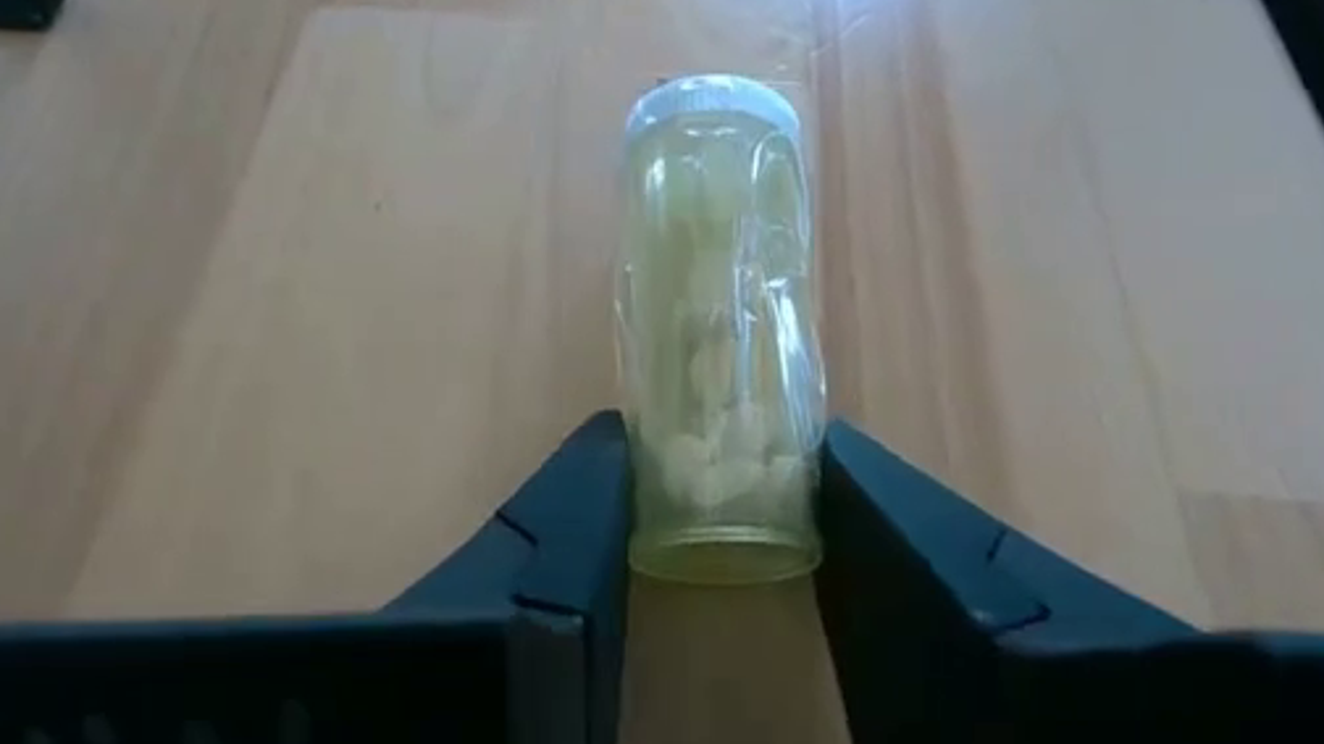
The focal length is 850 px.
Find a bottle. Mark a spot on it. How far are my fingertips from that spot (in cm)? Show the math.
Where the fingertips would meet: pixel (733, 467), depth: about 11.0 cm
Bottle: pixel (718, 350), depth: about 10.3 cm
Ahead = object depth - fingertip depth = 10.3 - 11.0 = -0.7 cm
Right of the fingertips: about -0.2 cm
Down from the fingertips: about -1.5 cm
Total distance = sqrt(ahead^2 + right^2 + down^2) = sqrt((-0.7)^2 + (-0.2)^2 + (-1.5)^2) = 1.7 cm
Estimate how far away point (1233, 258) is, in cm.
13.6
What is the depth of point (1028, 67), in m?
0.158
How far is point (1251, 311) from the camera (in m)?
0.131
